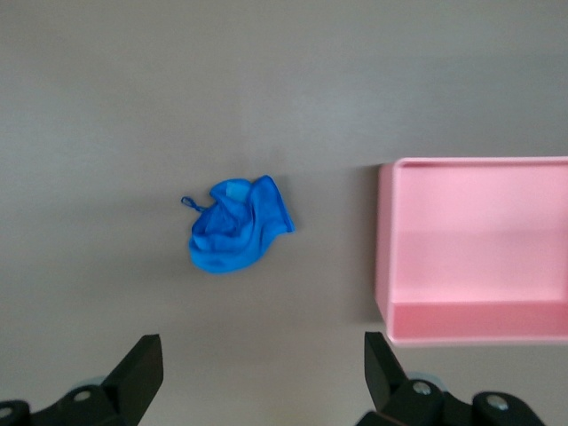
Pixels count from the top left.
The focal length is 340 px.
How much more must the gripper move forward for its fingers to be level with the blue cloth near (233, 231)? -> 13.3 inches.
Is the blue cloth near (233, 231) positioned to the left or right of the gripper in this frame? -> Left.
